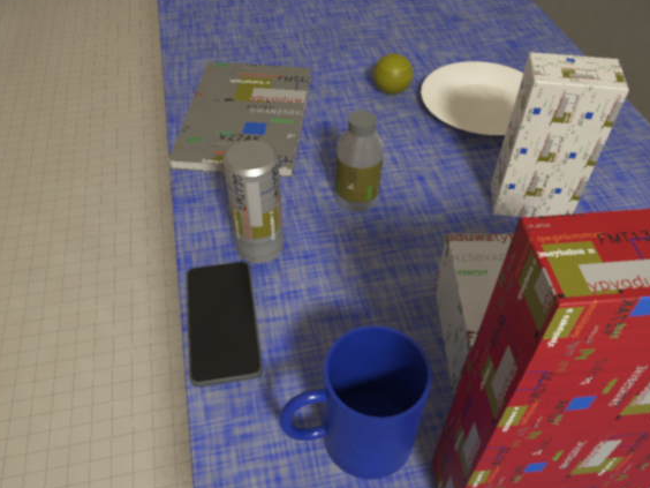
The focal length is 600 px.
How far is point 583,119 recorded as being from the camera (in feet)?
1.966

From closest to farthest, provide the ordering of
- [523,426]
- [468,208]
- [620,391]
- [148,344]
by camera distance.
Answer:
[620,391] < [523,426] < [468,208] < [148,344]

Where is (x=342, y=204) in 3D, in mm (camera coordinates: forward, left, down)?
(710, -21, -47)

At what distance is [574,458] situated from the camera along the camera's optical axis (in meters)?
0.390

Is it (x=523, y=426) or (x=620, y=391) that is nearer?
(x=620, y=391)

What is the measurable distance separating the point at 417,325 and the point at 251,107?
15.75 inches

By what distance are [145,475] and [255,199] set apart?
39.37 inches

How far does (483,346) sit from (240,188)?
301mm

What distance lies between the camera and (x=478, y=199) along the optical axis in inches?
28.67

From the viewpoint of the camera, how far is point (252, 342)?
57.9 cm

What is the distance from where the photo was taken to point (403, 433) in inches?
17.48

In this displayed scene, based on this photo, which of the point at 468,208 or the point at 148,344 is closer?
the point at 468,208

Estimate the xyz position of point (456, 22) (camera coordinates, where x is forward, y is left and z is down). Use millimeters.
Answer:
(1018, -224, -376)

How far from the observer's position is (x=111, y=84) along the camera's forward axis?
7.757 feet

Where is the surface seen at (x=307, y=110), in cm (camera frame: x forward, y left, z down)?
(84.7, 2.5, -18.9)

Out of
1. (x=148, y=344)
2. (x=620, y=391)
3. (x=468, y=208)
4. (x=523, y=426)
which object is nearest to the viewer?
(x=620, y=391)

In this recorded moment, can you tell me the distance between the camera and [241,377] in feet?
1.818

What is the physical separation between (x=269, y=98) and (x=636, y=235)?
0.635 metres

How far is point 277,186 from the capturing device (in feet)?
1.932

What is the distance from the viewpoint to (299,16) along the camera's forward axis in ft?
3.368

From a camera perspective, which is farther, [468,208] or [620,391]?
[468,208]

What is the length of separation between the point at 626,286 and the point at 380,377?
11.56 inches

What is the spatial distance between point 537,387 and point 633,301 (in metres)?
0.074
